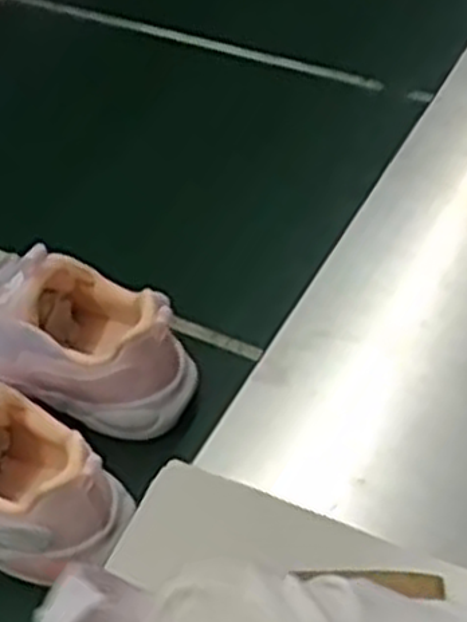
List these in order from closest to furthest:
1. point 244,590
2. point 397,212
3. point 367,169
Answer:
point 244,590, point 397,212, point 367,169

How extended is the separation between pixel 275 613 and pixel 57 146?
914 millimetres

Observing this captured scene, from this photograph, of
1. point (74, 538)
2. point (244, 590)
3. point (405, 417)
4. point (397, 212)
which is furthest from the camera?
point (397, 212)

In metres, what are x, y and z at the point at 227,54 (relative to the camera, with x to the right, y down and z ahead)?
(-0.006, -0.243, 0.920)

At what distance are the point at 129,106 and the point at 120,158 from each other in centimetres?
6.9

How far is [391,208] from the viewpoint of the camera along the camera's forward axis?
69.9 cm

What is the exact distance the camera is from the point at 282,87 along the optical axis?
912 mm

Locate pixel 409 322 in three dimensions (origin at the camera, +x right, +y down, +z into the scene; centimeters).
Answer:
(11.6, 0.8, 63.6)

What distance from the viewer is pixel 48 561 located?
540 mm

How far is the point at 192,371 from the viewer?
0.626 metres

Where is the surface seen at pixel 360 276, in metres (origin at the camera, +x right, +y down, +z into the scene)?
(0.087, -0.023, 0.667)

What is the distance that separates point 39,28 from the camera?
103.1 cm

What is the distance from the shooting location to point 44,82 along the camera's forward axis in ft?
3.504

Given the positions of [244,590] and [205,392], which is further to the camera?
[205,392]

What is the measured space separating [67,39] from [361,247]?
0.497 meters

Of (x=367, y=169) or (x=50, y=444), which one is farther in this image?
(x=367, y=169)

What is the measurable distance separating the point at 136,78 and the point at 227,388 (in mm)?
481

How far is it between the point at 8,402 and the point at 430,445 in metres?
0.248

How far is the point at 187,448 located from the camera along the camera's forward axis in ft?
2.027

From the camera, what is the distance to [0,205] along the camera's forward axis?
1190 mm

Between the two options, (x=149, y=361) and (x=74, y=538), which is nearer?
(x=74, y=538)

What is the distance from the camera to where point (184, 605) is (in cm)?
28.2

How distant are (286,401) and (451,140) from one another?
0.905ft
